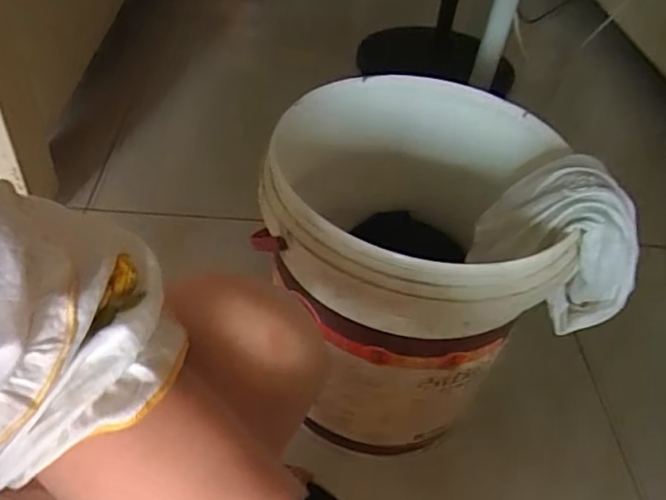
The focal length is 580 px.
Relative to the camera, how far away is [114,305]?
0.260 m

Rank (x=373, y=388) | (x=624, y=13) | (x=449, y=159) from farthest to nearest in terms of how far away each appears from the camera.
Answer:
(x=624, y=13) > (x=449, y=159) > (x=373, y=388)

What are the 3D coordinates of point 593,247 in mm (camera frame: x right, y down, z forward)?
(225, -2, 512)

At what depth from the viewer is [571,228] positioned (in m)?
0.496

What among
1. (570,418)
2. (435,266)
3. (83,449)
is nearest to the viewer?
(83,449)

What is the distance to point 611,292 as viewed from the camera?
0.564 meters

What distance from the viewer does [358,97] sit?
0.639 meters

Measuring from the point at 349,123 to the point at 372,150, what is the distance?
0.181ft

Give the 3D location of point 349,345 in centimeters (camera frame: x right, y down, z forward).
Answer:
(1.6, 9.3, 56.4)

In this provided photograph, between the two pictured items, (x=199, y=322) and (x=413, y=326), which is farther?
(x=413, y=326)

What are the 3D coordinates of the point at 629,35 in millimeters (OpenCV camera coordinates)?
(649, -470, 1305)

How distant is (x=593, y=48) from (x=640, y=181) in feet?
1.121

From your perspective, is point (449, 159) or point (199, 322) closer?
point (199, 322)

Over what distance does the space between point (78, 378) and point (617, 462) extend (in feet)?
2.603

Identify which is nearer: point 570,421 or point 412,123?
point 412,123

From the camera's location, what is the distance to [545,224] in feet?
1.720

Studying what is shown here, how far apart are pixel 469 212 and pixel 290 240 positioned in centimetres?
33.4

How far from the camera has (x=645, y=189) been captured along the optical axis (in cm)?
144.1

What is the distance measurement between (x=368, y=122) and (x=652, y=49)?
38.35 inches

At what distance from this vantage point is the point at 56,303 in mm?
224

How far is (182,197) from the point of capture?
1.230 meters

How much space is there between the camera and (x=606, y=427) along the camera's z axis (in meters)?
0.808

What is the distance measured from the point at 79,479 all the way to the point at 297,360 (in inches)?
4.68
